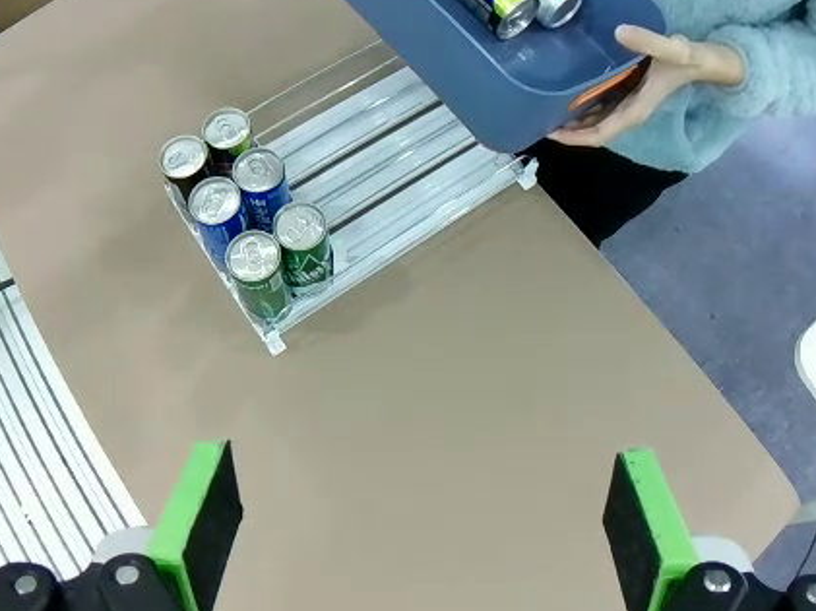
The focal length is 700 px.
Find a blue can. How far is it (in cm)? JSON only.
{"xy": [260, 177], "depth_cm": 66.8}
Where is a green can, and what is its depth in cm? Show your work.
Position in the image: (254, 270)
Endpoints: (233, 282), (281, 271)
Span in pixels = √((281 − 233)² + (282 − 271)²) = 49 px
True span ≈ 4.6 cm
Distance = focal length × true span / span in pixels = 700 × 4.6 / 49 = 65.7 cm
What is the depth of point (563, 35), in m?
0.627
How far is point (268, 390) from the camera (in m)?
0.729
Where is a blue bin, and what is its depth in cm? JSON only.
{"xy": [514, 90], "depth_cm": 50.0}
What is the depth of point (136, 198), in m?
0.808
